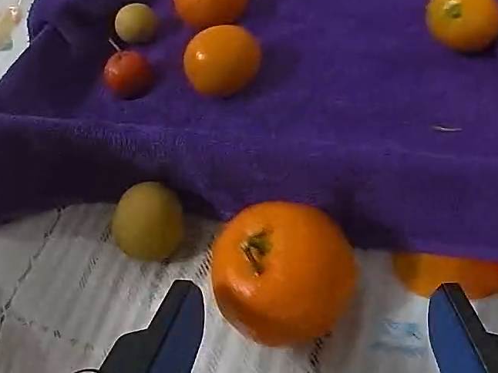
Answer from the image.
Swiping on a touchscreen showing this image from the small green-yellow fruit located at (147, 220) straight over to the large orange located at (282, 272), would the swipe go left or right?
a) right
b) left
a

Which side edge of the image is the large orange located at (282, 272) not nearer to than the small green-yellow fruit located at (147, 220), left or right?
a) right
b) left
b

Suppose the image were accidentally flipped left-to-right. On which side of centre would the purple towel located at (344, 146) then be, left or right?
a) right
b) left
b

